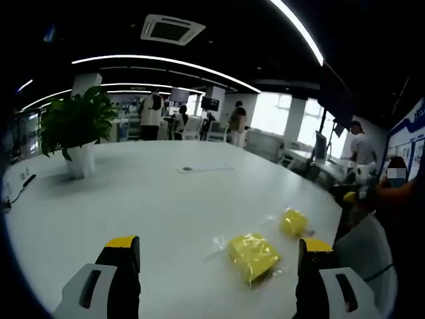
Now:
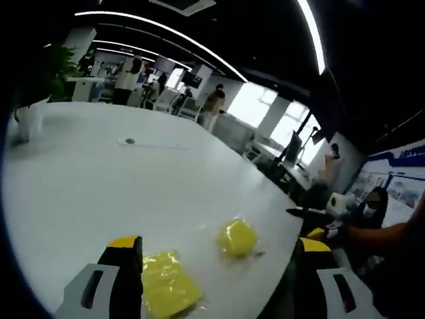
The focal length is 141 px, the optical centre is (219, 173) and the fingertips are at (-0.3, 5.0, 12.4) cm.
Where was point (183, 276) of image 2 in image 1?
[267, 244]
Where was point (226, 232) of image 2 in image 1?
[286, 218]
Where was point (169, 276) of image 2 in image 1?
[259, 245]
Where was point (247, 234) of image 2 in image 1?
[300, 218]
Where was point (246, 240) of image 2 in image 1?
[300, 221]
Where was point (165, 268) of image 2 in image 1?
[255, 241]
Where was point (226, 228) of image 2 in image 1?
[284, 217]
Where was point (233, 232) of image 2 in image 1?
[290, 218]
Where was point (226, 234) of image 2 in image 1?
[286, 220]
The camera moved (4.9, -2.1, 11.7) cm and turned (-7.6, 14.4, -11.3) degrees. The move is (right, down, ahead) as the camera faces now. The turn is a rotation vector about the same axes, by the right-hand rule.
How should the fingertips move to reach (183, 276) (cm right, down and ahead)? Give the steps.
Match in image 1: (267, 244)
Lens distortion: too large to triangulate
Estimated depth ≈ 14.2 cm
Right of the camera ≈ -4.7 cm
Down from the camera ≈ 13.3 cm
Offset = (right, down, depth) − fingertips = (-4.7, 13.3, 14.2) − (-0.3, 5.0, 12.4) = (-4.4, 8.3, 1.8) cm
If I closed now, would that point be between the fingertips? no
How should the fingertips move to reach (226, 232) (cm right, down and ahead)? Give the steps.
Match in image 1: (286, 218)
Lens distortion: too large to triangulate
Estimated depth ≈ 25.7 cm
Right of the camera ≈ 1.3 cm
Down from the camera ≈ 11.3 cm
Offset = (right, down, depth) − fingertips = (1.3, 11.3, 25.7) − (-0.3, 5.0, 12.4) = (1.6, 6.3, 13.3) cm
If I closed now, would that point be between the fingertips? no
